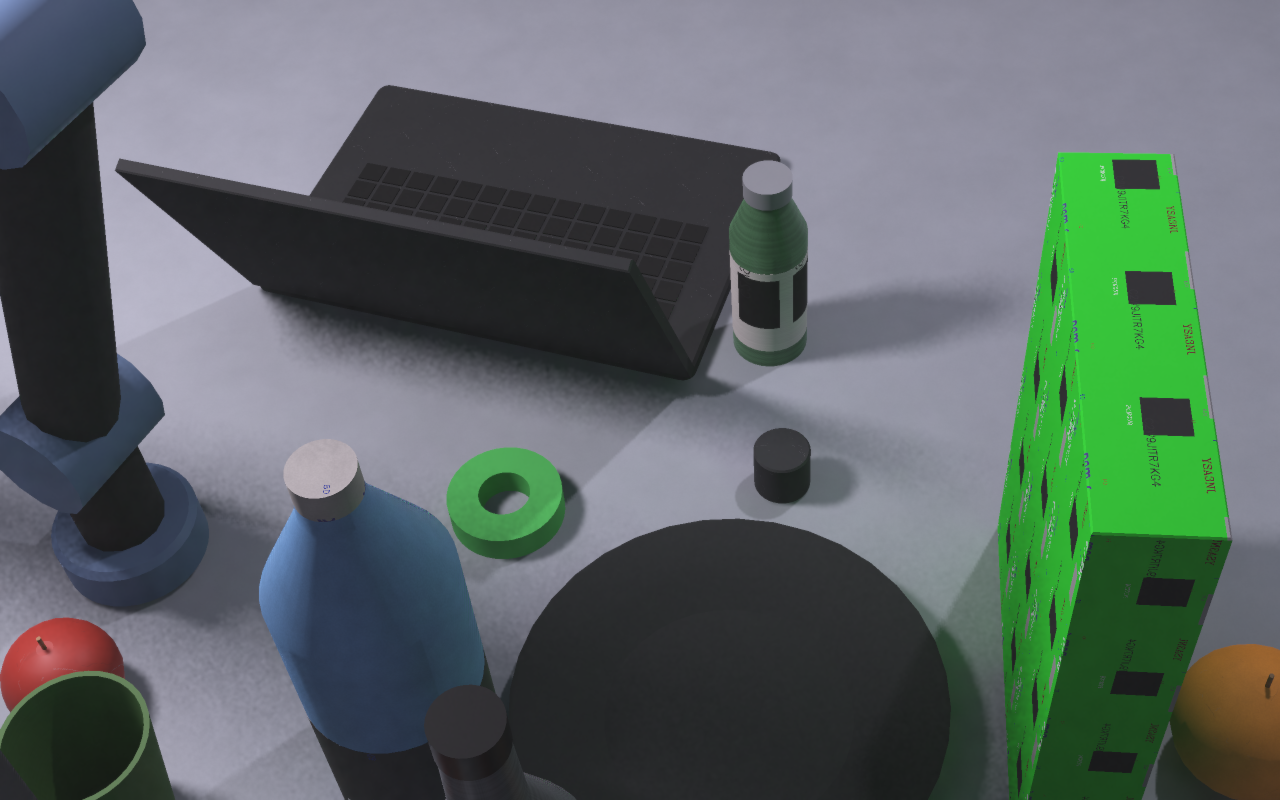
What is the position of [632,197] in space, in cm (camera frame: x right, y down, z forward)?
(-0.5, -14.4, 119.3)

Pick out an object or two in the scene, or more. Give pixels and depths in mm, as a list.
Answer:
- cylinder [782, 465]: 1004 mm
- bottle [769, 268]: 1028 mm

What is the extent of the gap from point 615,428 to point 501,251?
18.8cm

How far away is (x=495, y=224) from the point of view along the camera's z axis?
1185 millimetres

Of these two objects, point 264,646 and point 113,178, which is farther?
point 113,178

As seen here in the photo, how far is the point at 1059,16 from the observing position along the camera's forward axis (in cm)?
130.7

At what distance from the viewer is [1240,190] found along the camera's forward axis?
117.2 centimetres

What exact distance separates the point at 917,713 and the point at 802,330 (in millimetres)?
283

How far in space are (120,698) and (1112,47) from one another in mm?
861

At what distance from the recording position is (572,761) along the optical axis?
0.91 metres

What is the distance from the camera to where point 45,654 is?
921 millimetres

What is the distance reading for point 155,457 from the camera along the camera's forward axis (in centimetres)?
108.5

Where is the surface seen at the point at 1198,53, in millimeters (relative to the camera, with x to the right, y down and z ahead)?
(422, -262, 1268)

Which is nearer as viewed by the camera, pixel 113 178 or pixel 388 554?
pixel 388 554

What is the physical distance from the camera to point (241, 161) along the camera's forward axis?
1265 mm

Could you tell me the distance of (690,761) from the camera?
3.004 ft

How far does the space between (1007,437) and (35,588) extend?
60.7cm

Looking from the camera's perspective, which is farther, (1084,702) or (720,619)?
(720,619)
